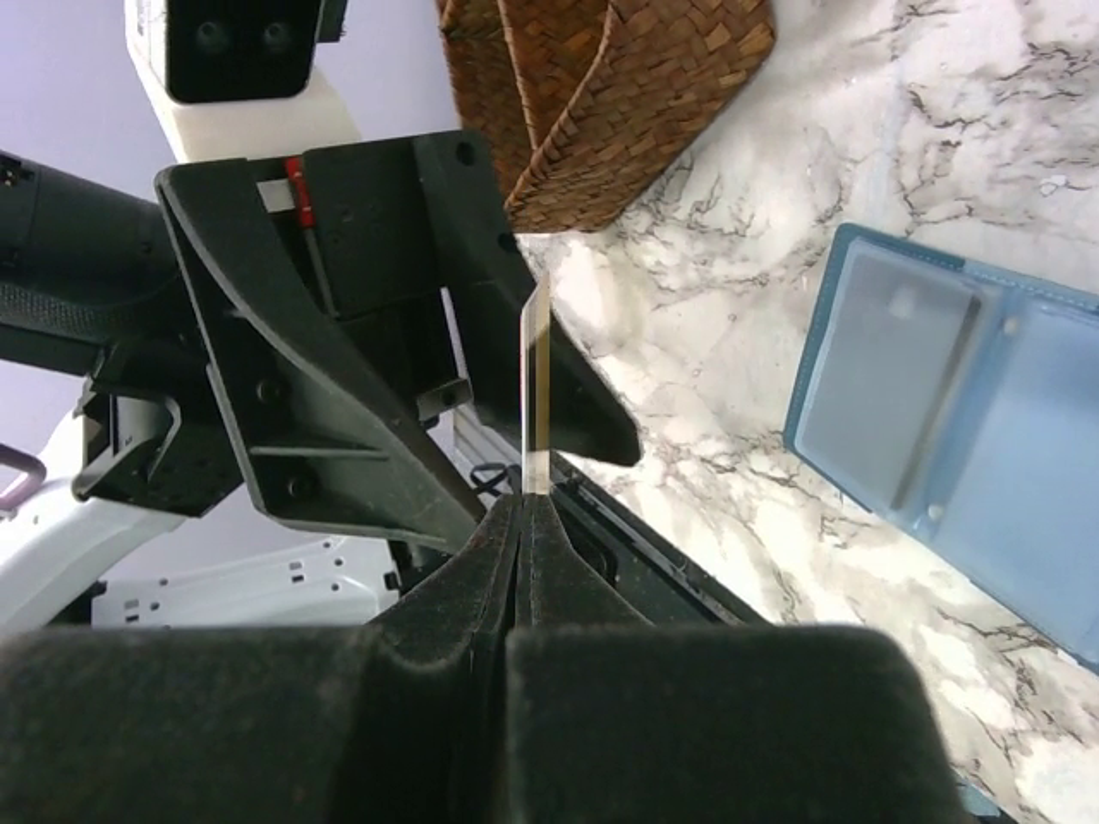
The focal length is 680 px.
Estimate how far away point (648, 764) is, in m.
0.030
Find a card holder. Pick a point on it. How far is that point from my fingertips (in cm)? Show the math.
Where the fingertips would meet: at (526, 505), depth ≈ 14.9 cm
Card holder: at (945, 404), depth ≈ 23.0 cm
Forward = object depth − fingertip depth = 23.0 − 14.9 = 8.1 cm
Right of the fingertips ≈ 14.0 cm
Down from the fingertips ≈ -2.4 cm
Distance = √(forward² + right² + down²) = √(8.1² + 14.0² + (-2.4)²) = 16.4 cm
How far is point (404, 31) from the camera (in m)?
0.668
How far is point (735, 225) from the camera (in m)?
0.329
